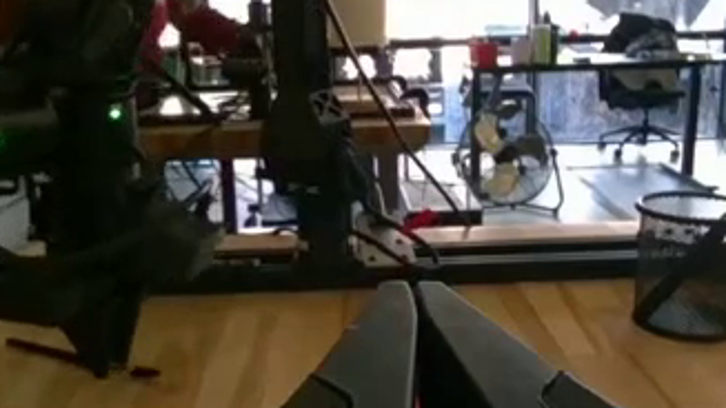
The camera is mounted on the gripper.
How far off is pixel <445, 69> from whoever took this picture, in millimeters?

approximately 4059 millimeters

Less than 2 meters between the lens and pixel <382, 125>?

yes

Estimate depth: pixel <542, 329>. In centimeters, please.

approximately 58.4 centimeters

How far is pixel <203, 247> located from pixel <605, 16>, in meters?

approximately 4.256 meters

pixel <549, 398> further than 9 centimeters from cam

no

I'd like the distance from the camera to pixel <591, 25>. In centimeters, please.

approximately 430.1 centimeters

